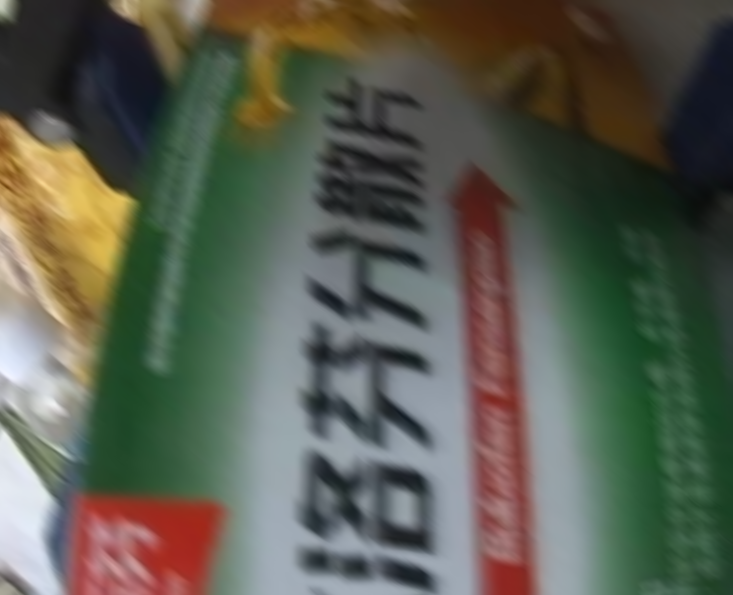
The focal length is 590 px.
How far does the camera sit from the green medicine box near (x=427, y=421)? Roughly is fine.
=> approx. 6 cm
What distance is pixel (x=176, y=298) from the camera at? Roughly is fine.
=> approx. 6 cm
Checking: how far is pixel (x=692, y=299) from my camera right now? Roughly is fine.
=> approx. 8 cm
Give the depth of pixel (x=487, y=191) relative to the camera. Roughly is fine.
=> approx. 8 cm
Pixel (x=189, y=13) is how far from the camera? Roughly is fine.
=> approx. 14 cm
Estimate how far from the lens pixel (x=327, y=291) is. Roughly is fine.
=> approx. 7 cm
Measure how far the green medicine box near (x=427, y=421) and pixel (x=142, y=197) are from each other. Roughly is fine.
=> approx. 4 cm
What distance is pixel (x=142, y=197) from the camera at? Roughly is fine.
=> approx. 7 cm
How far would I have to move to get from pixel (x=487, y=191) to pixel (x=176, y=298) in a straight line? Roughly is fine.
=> approx. 4 cm
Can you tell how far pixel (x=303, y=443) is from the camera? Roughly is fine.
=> approx. 6 cm
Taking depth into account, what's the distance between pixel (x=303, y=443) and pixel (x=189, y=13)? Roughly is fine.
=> approx. 13 cm
